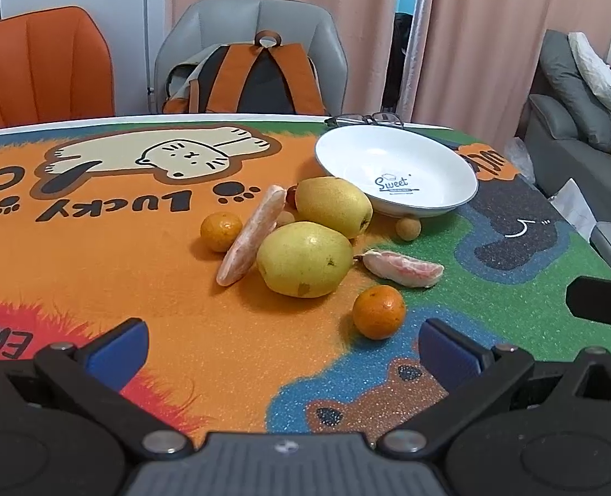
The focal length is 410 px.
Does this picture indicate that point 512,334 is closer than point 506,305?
Yes

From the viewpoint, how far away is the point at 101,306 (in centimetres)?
30.8

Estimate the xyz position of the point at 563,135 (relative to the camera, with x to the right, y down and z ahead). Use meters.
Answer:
(1.337, -0.553, 1.751)

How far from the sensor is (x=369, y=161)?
53.0 cm

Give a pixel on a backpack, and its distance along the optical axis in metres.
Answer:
[253,82], 0.840 metres

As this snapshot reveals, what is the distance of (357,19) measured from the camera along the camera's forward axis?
4.969ft

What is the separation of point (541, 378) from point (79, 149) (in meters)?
0.598

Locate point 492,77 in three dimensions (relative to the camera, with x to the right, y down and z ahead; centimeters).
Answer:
(94.4, -83.6, 177.4)

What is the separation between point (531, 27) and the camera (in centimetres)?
164.1

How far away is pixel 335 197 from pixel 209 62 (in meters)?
0.657

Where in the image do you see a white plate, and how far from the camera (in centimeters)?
[449, 165], 51.7 centimeters

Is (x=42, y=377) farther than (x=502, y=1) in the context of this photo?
No

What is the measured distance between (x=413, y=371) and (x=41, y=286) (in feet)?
1.061

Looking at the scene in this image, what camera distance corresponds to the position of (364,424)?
0.856 ft

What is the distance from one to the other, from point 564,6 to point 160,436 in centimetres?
248.4

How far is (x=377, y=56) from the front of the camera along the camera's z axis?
1.632m

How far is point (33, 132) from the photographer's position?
1.793 ft

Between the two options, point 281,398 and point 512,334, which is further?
point 512,334

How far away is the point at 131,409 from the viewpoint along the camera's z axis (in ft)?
0.222

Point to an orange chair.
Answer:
(32, 69)
